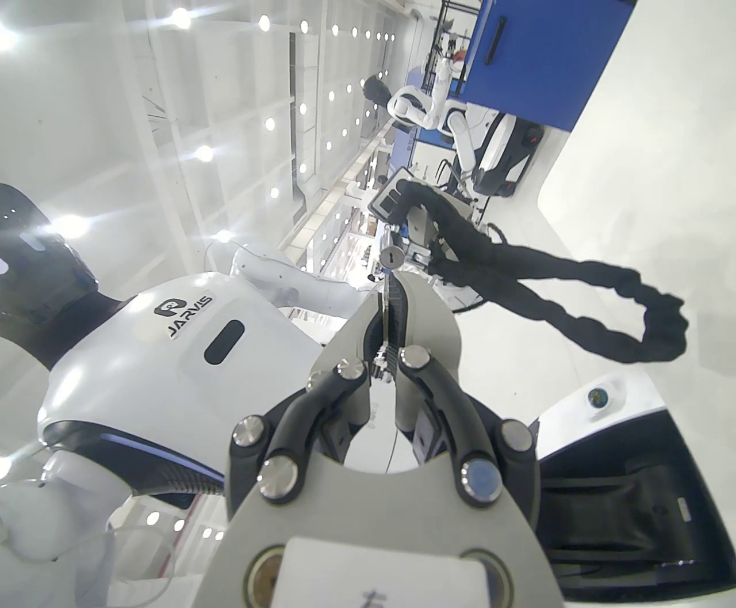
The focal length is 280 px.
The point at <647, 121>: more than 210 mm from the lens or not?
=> yes
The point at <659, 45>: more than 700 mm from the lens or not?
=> no
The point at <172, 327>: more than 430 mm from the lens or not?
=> no
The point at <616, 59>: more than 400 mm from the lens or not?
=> yes
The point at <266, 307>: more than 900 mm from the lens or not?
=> no
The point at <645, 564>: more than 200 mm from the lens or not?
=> yes
